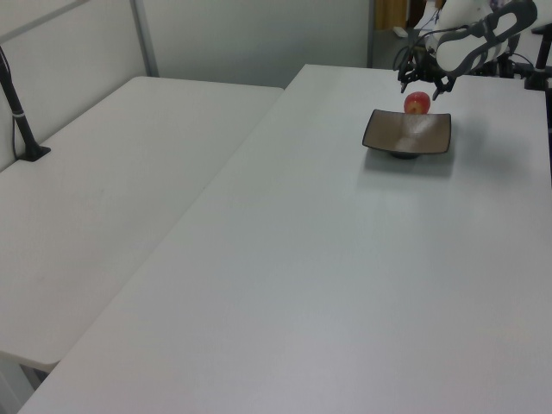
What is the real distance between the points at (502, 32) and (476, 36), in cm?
5.7
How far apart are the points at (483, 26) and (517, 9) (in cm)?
7.8
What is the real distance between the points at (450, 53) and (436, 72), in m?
0.203
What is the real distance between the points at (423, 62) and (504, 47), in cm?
22.1
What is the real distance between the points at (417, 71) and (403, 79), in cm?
4.7
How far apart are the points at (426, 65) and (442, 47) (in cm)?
18.7
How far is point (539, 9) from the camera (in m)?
1.017
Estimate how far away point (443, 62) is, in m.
1.198
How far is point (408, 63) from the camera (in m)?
1.414
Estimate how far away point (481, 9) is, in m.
1.192
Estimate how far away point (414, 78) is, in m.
1.435
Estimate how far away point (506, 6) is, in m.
1.052
